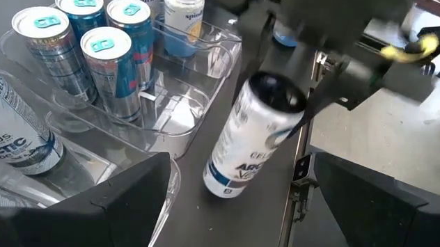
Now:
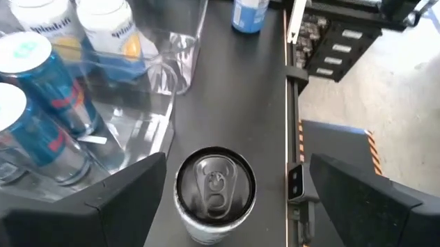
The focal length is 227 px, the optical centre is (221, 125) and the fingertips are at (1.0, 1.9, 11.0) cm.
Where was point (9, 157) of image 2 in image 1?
[100, 81]
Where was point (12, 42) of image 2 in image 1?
[123, 2]
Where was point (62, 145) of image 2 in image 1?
[134, 88]
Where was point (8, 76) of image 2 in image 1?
[117, 24]
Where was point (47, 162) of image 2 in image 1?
[120, 96]
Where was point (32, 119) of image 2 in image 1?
[128, 59]
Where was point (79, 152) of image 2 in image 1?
[138, 100]
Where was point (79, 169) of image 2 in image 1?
[134, 113]
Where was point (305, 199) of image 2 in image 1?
[307, 181]
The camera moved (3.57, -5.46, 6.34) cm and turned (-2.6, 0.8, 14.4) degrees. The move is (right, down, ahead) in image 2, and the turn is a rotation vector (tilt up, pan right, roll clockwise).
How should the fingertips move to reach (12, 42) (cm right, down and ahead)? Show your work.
Same point in image 1: (123, 2)
Lens distortion: small
Corrected for the turn = (123, 2) rotated by (2.6, -0.8, -14.4) degrees = (87, 17)
Disparity in x = 87 − 12 = 75 px
Pixels from centre = 87 − 221 = -134 px
Depth = (focal length × move right − pixels from centre × move ahead) / disparity = (227 × 3.57 − (-134) × 6.34) / 75 = (810.39 − (-849.56)) / 75 = 1659.95 / 75 = 22.1 cm
Right of the camera ≈ -20.6 cm
Down from the camera ≈ -8.1 cm
Offset = (right, down, depth) − fingertips = (-20.6, -8.1, 22.1) − (1.0, 1.9, 11.0) = (-21.6, -10.0, 11.1) cm
Between the fingers? no
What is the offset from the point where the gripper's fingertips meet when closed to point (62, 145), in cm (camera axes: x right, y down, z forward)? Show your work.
Same point in image 1: (134, 88)
Lens distortion: small
Corrected for the turn = (134, 88) rotated by (2.6, -0.8, -14.4) degrees = (122, 101)
Disparity in x = 122 − 62 = 60 px
Pixels from centre = 122 − 221 = -99 px
Depth = (focal length × move right − pixels from centre × move ahead) / disparity = (227 × 3.57 − (-99) × 6.34) / 60 = (810.39 − (-627.66)) / 60 = 1438.05 / 60 = 24.0 cm
Right of the camera ≈ -17.0 cm
Down from the camera ≈ 2.2 cm
Offset = (right, down, depth) − fingertips = (-17.0, 2.2, 24.0) − (1.0, 1.9, 11.0) = (-18.0, 0.3, 13.0) cm
Between the fingers? no
